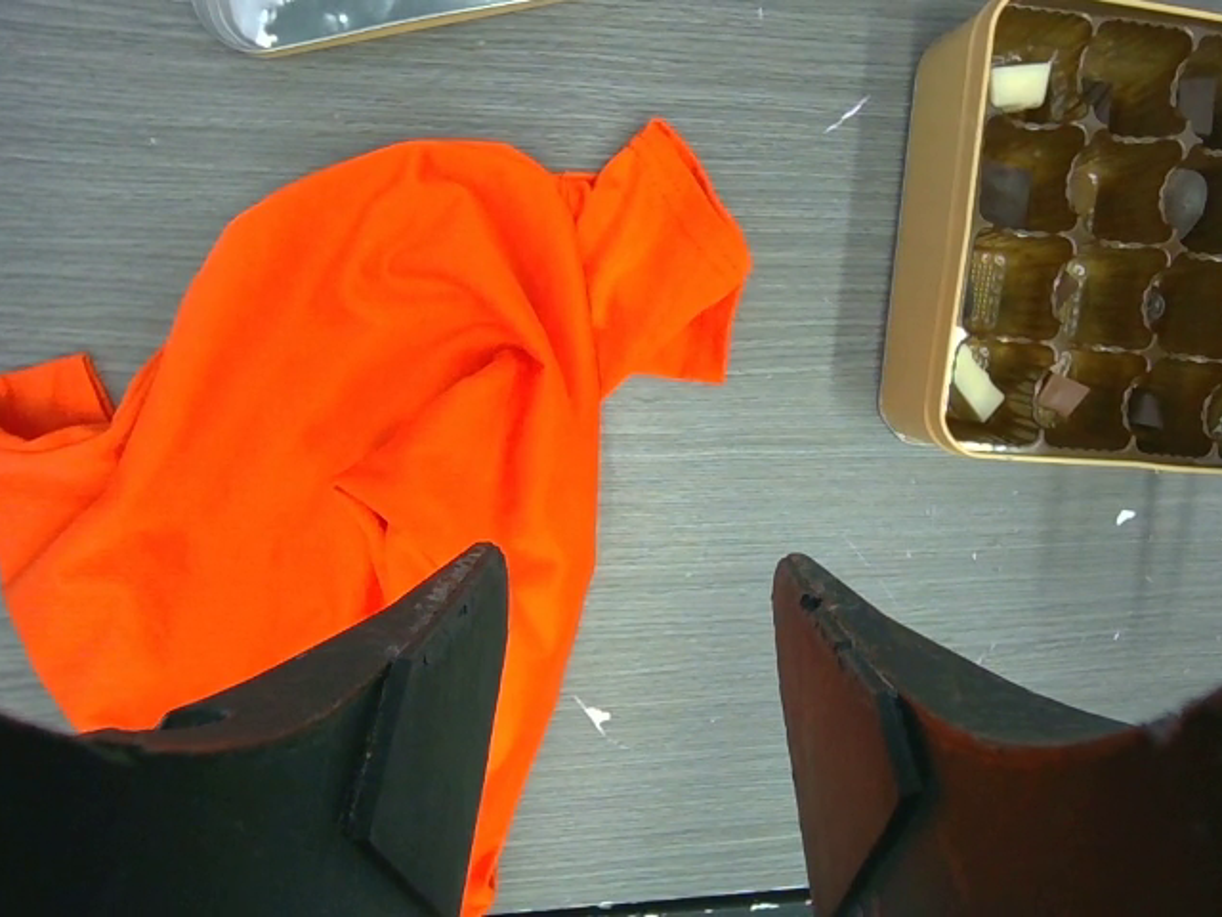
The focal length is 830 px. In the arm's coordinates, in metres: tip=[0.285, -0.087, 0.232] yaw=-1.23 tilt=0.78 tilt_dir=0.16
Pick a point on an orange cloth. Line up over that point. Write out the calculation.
Orange cloth: at (350, 430)
Spot straight below the gripper: (566, 460)
Offset right in the picture ≈ -0.085 m
Offset up in the picture ≈ 0.011 m
Picture right, in the arm's axes = (cos(yaw), sin(yaw)) = (cos(-1.23), sin(-1.23)) = (0.334, -0.942)
Picture up, in the arm's axes = (-sin(yaw), cos(yaw)) = (0.942, 0.334)
Move = offset right × picture right + offset up × picture up = -0.085 × (0.334, -0.942) + 0.011 × (0.942, 0.334) = (-0.018, 0.084) m
Goal = tip + move = (0.285, -0.087) + (-0.018, 0.084) = (0.267, -0.003) m
Length of the move = √((-0.018)² + 0.084²) = 0.086 m
Lined up before moving (within 0.02 m)? 0.086 ≥ 0.02, so no
